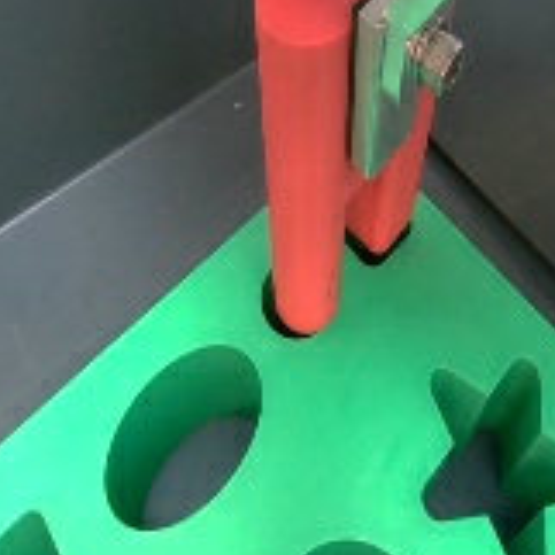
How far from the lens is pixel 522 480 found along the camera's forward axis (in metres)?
0.20

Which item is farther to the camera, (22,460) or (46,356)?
(46,356)

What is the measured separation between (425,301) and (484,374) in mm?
28

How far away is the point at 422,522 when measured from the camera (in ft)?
0.55

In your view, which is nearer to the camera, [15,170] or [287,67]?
[287,67]

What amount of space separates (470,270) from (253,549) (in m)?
0.11

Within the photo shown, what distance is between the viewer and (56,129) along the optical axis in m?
0.28

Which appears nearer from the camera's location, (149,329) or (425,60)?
(425,60)

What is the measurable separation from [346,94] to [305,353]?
87 millimetres

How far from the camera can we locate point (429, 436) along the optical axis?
177 millimetres

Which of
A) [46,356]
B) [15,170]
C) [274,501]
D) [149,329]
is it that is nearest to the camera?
[274,501]

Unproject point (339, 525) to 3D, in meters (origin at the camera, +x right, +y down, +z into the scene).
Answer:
(0.019, 0.056, 0.167)

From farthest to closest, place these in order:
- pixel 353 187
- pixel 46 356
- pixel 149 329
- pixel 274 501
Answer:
pixel 46 356 → pixel 149 329 → pixel 274 501 → pixel 353 187

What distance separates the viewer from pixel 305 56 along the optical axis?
10.9 cm

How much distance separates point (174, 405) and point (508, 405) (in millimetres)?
127

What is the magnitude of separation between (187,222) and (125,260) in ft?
0.11

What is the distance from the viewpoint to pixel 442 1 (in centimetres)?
10.2

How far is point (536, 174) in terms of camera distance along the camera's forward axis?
0.25 metres

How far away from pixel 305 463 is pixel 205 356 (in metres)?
0.05

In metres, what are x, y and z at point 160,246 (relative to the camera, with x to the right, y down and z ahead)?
(-0.058, -0.012, 0.272)

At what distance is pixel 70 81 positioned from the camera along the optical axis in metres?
0.27

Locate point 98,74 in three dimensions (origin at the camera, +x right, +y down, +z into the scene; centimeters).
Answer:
(-9.2, -7.9, 27.5)

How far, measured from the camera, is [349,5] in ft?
0.36
